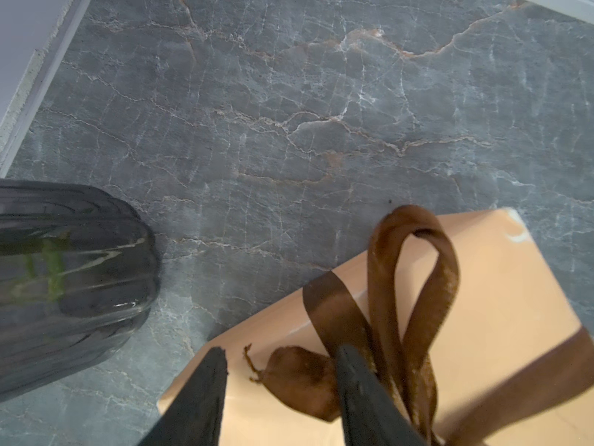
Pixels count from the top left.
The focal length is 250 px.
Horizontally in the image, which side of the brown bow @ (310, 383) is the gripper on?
Left.
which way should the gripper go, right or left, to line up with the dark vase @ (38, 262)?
Left.
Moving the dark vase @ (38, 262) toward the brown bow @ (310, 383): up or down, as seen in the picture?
Down.
